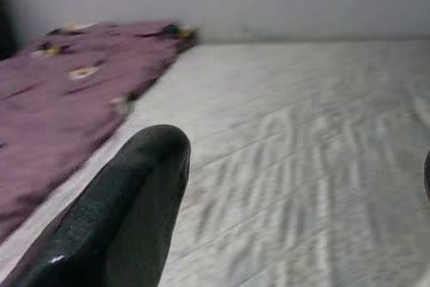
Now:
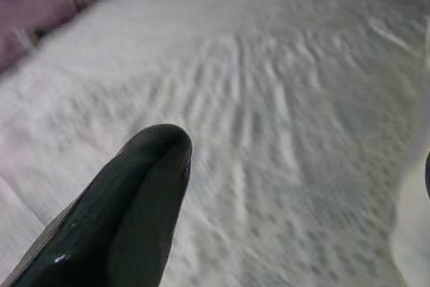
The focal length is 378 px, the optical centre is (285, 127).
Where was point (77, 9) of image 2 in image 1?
[162, 69]
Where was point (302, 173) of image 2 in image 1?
[331, 281]
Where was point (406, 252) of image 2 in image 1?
out of view
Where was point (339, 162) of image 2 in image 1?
[362, 274]
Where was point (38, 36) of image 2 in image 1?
[131, 101]
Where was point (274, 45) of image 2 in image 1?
[324, 128]
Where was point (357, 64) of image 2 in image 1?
[395, 158]
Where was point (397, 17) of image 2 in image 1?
out of view
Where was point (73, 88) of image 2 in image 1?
hidden
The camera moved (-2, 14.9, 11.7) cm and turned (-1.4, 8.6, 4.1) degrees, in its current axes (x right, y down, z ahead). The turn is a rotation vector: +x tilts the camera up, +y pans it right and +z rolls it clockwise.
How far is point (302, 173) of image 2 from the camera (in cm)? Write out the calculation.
In image 1: (331, 281)
Lens distortion: small
Without the rotation = (331, 281) rotated by (1.4, -8.6, -4.1) degrees = (284, 267)
Shift in y = 267 − 173 = 94 px
Pixels from centre = 267 − 127 = 140 px
Depth = (focal length × move down − pixels from centre × move ahead) ÷ shift = (378 × 14.9 − 140 × 11.7) ÷ 94 = (5632.2 − 1638) ÷ 94 = 3994.2 ÷ 94 = 42.5 cm
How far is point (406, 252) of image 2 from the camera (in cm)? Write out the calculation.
In image 1: out of view, so can't triangulate
Estimated depth ≈ 28.9 cm
